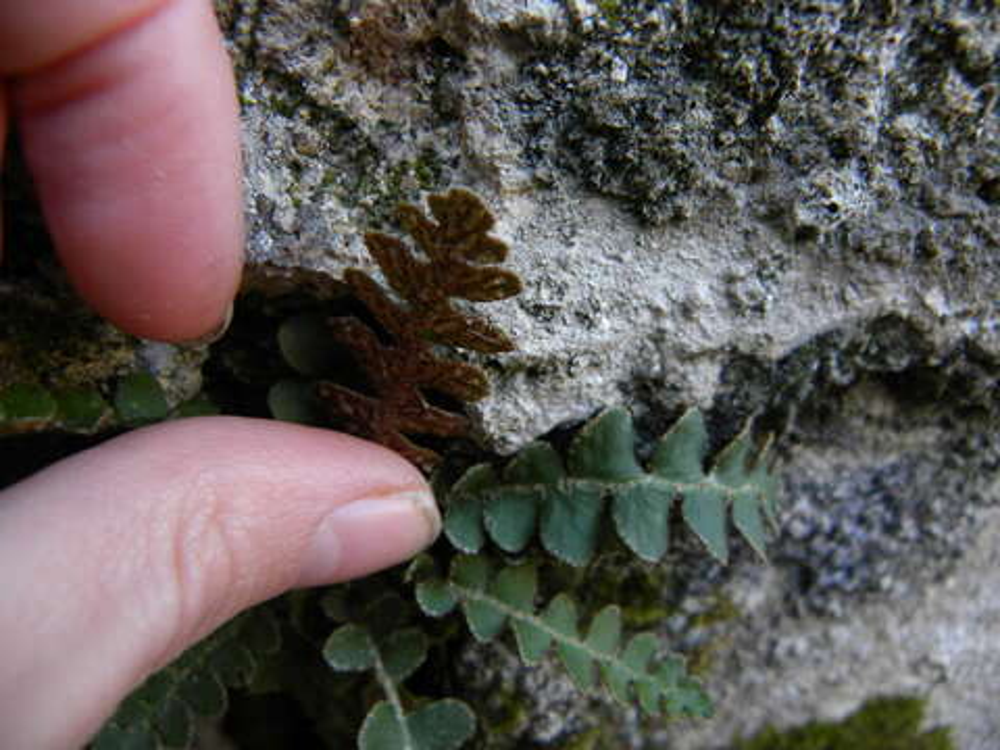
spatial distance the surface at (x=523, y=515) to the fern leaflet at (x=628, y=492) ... 0.4 in
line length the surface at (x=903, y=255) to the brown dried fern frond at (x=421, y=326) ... 1.9 in
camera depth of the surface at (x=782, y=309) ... 5.1 in
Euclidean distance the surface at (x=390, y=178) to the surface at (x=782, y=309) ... 1.6 in
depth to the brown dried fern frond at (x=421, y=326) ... 4.6 in
